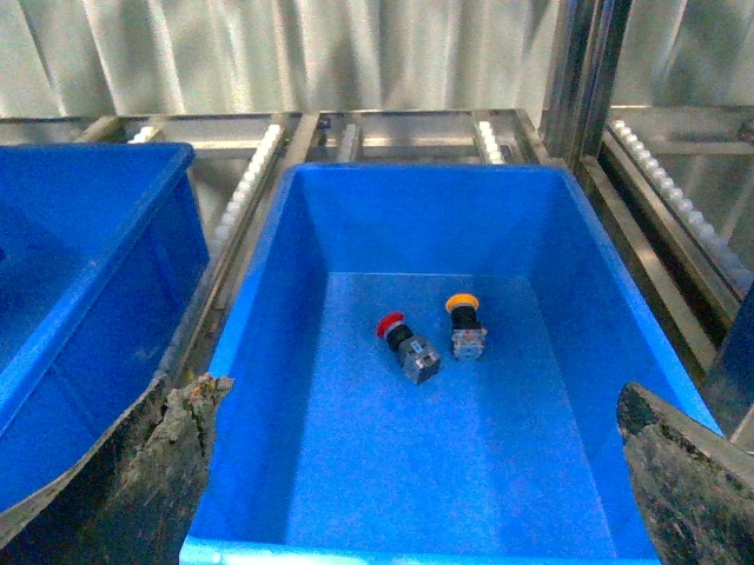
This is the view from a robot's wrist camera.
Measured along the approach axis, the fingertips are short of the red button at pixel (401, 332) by 14.5 inches.
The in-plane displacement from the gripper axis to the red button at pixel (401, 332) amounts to 0.7 inches to the right and 9.7 inches down.
